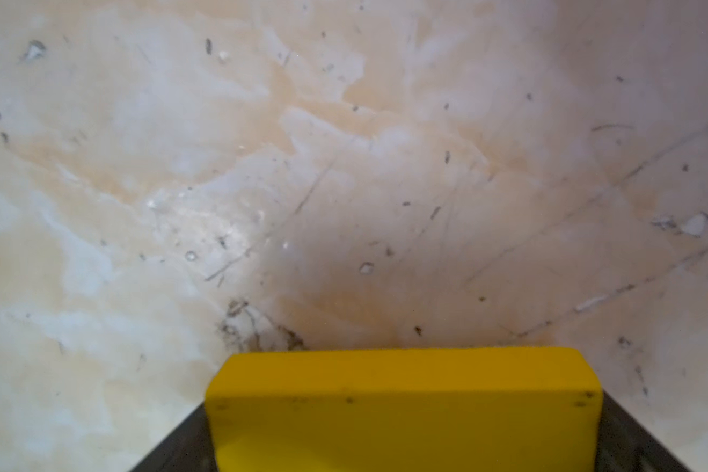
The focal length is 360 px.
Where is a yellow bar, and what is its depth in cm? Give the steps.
Location: (415, 419)
Edge pixels: (210, 423), (598, 418)
Span in pixels = sqrt((598 - 210)^2 + (423 - 418)^2) = 388 px
Physical span: about 8.9 cm
Depth = focal length * physical span / span in pixels = 360 * 8.9 / 388 = 8.3 cm
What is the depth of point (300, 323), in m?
0.100
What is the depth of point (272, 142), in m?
0.089
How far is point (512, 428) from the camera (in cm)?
8.2
